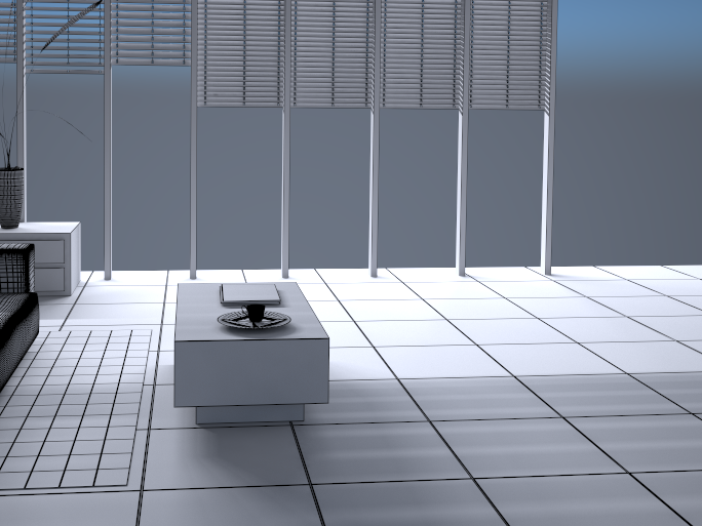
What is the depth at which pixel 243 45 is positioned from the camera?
6.91 metres

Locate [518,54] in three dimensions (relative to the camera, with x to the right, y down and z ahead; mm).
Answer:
(1366, -1692, 7317)

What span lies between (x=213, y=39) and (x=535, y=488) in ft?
15.1

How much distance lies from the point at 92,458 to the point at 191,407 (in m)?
0.68

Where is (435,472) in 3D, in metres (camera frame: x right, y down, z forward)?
(0.31, 0.77, 3.54)

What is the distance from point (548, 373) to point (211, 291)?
5.85 feet

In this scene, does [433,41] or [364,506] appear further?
[433,41]

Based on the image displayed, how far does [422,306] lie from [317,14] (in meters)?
2.45

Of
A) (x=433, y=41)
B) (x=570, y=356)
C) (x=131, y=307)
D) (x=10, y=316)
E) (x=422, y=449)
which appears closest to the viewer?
(x=422, y=449)

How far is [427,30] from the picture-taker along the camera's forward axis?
7172 millimetres

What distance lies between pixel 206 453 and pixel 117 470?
14.2 inches

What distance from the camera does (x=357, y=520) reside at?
3124mm

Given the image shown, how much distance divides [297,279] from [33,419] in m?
3.39

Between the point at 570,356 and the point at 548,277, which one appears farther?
the point at 548,277

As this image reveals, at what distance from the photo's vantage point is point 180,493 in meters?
3.27

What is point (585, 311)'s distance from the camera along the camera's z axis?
628 centimetres

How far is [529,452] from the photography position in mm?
3764

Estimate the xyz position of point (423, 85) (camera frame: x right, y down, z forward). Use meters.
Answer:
(0.59, -1.43, 7.24)

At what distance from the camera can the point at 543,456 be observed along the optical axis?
3.73 meters

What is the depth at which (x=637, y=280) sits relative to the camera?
7415 millimetres

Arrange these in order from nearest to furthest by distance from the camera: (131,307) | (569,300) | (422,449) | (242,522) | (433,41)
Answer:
1. (242,522)
2. (422,449)
3. (131,307)
4. (569,300)
5. (433,41)

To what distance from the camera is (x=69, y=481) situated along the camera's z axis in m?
3.32

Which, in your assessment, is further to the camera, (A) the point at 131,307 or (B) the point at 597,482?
(A) the point at 131,307
